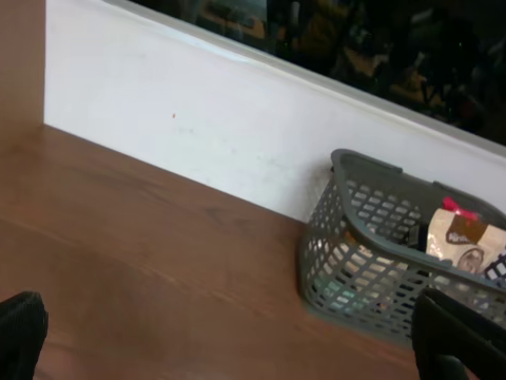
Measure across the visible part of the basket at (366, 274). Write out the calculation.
Physical span ~ 36.4 cm
Opposite edges: (397, 341), (452, 188)
Apparent span = sqrt((452 - 397)**2 + (341 - 188)**2) = 163 px
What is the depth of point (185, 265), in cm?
74.1
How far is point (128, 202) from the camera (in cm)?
83.7
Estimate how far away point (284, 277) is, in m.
0.798
